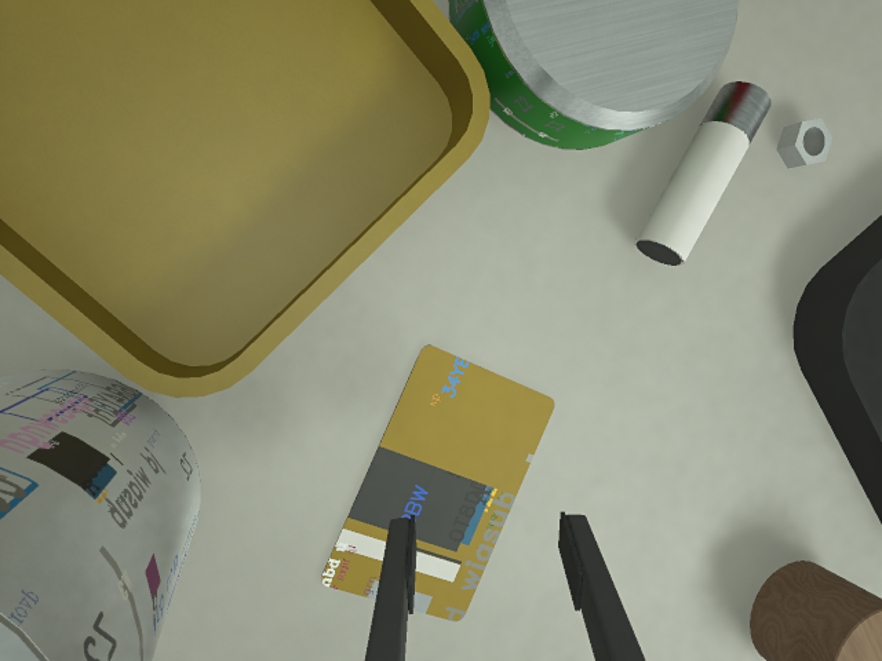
From the end effector fingertips to the tray at <217, 164> it is 12.9 centimeters.
Only counting the approach direction, the nut at <812, 143> is forward of the fingertip plane by 10.7 centimeters.
The fingertips would draw even with the card at <444, 478> after a forward move of 3.5 centimeters.
To line the gripper up with the nut at <812, 143>, it should move 13.2 centimeters right and 9.6 centimeters up.
Relative to the jaws, the side-to-side position of the point at <828, 79> is 14.1 centimeters right.
In this image, the depth of the cylinder at <815, 617> is roughly 21.3 centimeters.
The lateral correction needed for the battery at <703, 172> is to the right.
